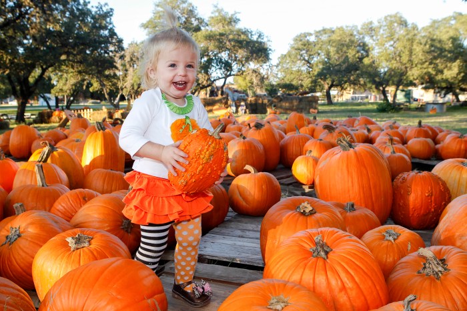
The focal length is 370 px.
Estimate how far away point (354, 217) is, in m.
2.709
